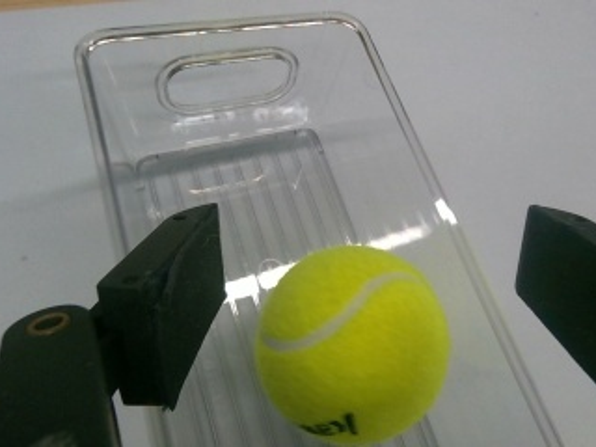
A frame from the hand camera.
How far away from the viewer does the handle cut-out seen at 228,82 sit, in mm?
That's 228 millimetres.
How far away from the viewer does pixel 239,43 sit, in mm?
That's 154 millimetres.
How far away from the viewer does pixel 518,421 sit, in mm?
That's 183 millimetres.
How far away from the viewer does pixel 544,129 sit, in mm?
That's 253 millimetres.
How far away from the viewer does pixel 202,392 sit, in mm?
That's 175 millimetres.
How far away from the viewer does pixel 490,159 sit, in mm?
That's 237 millimetres.
